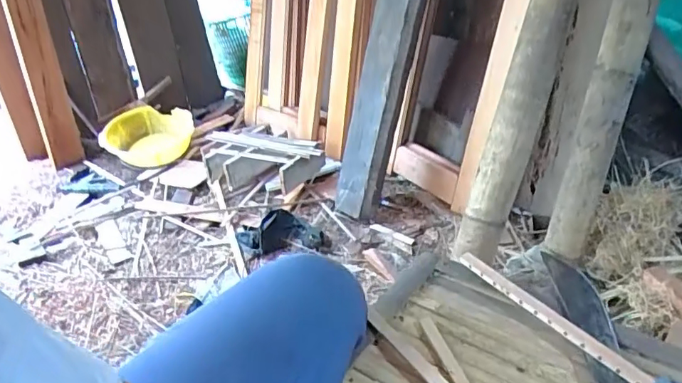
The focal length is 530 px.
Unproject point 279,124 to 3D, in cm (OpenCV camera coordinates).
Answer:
(-21.3, -23.2, 181.5)

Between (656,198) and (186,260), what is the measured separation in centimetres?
104.8

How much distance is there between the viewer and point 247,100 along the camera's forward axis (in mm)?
2042

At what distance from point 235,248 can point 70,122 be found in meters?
0.800

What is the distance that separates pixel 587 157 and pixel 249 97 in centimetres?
129.0

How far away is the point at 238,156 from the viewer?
1.510 metres

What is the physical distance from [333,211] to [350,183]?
0.092m

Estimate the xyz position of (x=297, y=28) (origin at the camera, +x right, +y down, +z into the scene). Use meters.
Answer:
(-0.132, -0.497, 1.608)

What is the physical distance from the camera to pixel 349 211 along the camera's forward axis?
4.543ft

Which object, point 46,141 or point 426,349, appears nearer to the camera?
point 426,349

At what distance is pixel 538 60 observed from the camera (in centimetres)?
96.8

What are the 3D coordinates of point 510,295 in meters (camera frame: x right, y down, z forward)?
(0.184, 0.112, 0.568)

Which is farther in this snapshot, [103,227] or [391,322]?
[103,227]

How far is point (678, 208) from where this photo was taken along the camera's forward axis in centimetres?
103.5

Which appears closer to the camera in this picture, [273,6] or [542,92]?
[542,92]

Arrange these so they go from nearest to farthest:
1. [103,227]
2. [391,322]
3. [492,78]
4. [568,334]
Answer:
[568,334], [391,322], [492,78], [103,227]

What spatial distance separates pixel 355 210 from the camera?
1372 mm

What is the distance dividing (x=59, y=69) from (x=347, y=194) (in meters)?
1.045

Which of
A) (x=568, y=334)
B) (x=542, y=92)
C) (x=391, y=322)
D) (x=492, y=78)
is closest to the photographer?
(x=568, y=334)

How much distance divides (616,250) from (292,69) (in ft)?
3.670

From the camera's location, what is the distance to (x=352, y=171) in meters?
1.381

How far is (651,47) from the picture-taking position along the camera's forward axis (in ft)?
4.676

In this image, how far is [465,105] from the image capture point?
1606 millimetres
